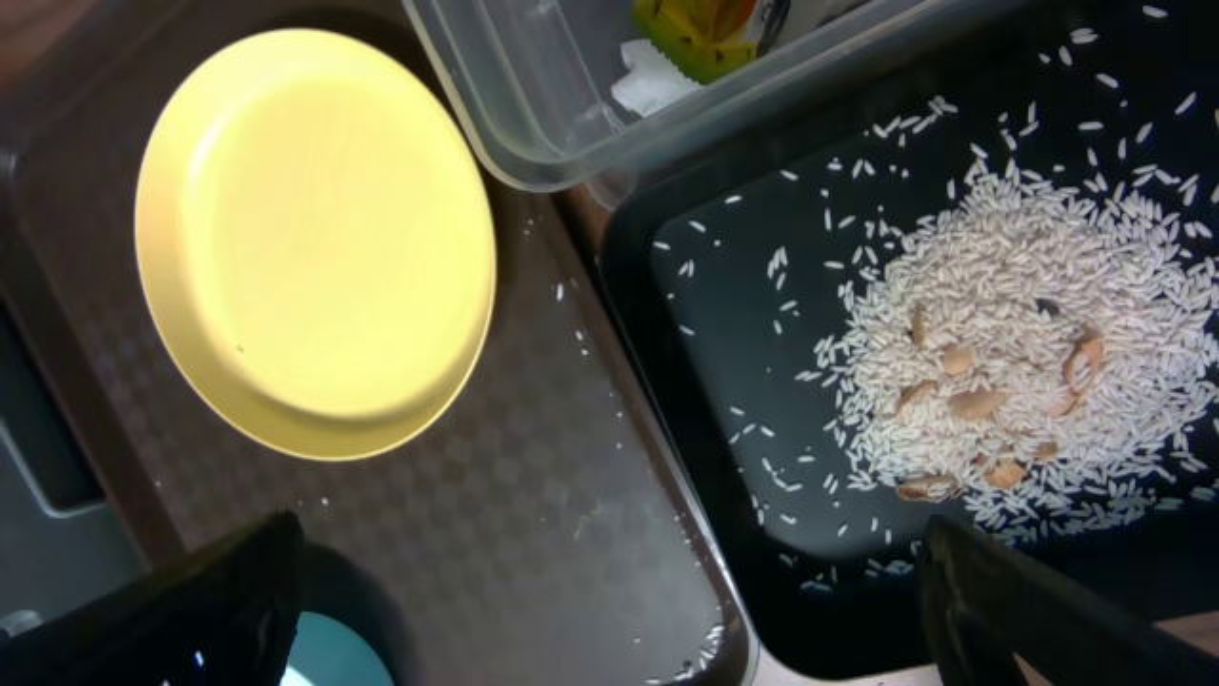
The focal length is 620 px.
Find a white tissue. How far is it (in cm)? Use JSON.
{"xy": [648, 80], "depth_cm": 19.9}
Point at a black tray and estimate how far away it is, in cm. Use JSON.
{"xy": [764, 343], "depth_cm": 24.2}
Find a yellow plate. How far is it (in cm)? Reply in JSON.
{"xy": [313, 241], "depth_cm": 28.5}
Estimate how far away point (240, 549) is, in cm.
7.9
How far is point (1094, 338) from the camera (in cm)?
21.0
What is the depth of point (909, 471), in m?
0.234
